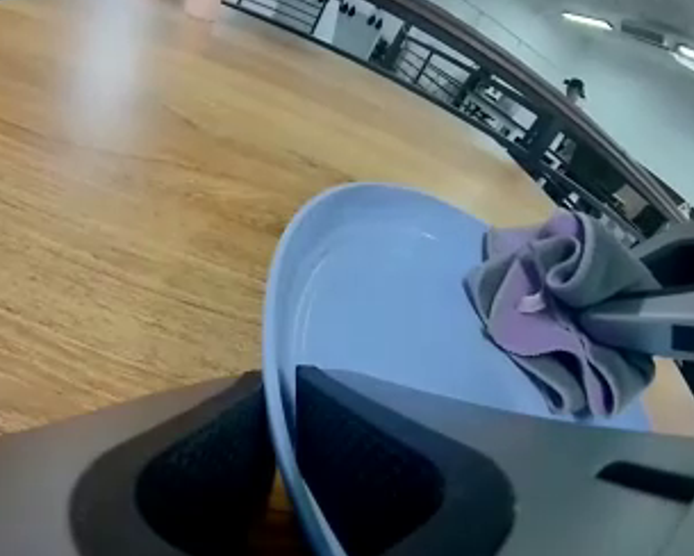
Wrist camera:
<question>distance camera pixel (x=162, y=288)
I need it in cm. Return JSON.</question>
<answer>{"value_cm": 12.3}</answer>
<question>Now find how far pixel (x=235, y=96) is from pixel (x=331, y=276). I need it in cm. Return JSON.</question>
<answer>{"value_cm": 21.2}</answer>
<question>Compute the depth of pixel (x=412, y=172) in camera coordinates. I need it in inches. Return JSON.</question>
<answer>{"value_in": 14.1}</answer>
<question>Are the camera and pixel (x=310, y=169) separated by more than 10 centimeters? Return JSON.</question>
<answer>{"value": true}</answer>
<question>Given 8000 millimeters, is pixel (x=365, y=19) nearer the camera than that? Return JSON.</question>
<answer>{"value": true}</answer>
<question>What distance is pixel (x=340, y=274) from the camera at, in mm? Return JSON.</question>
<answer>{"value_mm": 164}</answer>
